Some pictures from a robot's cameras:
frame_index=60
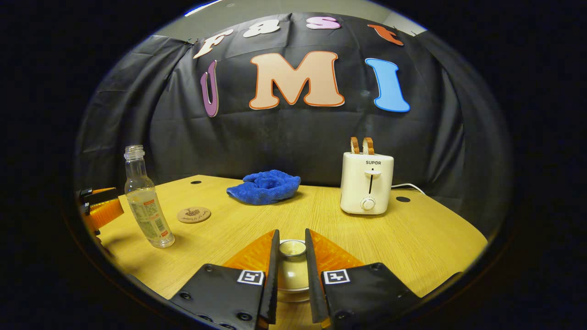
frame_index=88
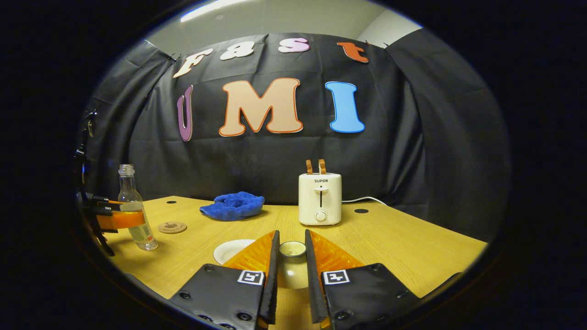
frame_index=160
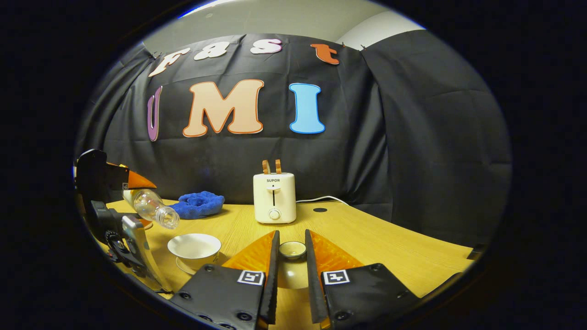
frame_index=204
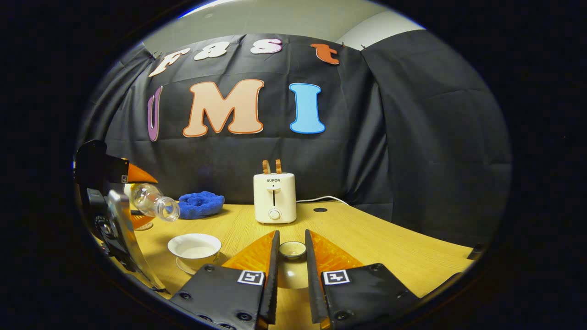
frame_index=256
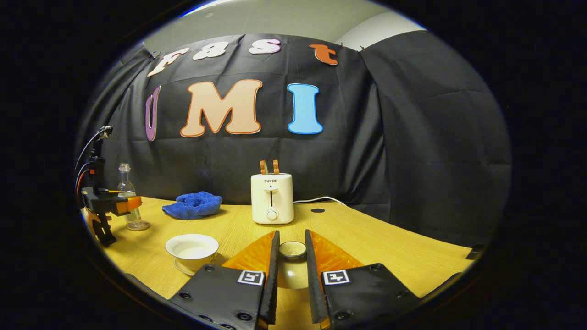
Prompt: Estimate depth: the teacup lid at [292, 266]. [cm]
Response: about 9.0 centimetres

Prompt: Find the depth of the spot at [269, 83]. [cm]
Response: about 63.7 centimetres

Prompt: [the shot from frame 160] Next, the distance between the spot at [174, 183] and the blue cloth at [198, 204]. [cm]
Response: about 26.5 centimetres

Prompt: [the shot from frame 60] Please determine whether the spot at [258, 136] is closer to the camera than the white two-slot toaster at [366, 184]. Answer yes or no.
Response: no

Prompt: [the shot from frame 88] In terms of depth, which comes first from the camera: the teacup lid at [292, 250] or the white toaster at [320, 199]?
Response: the teacup lid

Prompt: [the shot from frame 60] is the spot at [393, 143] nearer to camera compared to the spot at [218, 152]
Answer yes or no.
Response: yes

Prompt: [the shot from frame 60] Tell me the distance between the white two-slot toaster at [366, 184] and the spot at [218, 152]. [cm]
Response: about 63.4 centimetres

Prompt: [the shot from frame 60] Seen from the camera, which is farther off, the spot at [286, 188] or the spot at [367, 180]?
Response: the spot at [286, 188]

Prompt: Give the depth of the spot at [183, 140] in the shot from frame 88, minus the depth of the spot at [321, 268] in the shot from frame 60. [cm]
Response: 49.9 centimetres

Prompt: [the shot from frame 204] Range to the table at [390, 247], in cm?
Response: about 21.8 centimetres

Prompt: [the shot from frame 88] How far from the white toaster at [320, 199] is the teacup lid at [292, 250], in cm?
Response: about 31.2 centimetres

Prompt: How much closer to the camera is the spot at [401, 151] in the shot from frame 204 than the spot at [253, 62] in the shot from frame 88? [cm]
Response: 8.2 centimetres

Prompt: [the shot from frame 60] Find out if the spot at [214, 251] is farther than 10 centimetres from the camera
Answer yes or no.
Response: yes

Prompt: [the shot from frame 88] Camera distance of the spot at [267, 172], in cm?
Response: about 66.3 centimetres

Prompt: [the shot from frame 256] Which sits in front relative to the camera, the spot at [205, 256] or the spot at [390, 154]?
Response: the spot at [205, 256]

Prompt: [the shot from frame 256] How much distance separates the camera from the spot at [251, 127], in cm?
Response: about 62.8 centimetres

